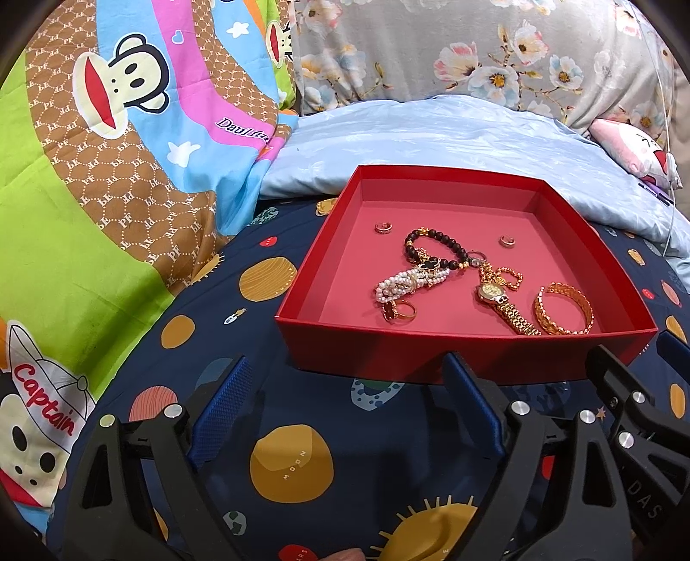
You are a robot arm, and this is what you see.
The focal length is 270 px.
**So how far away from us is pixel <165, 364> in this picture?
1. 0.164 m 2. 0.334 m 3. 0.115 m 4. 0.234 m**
1.

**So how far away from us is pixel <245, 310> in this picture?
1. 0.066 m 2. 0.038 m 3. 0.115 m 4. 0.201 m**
4.

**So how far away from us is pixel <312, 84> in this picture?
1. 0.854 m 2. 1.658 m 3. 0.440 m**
1.

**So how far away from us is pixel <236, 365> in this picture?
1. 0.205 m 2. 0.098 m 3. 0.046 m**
2.

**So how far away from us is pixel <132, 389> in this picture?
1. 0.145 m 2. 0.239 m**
1.

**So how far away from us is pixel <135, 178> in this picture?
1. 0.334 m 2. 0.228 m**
2.

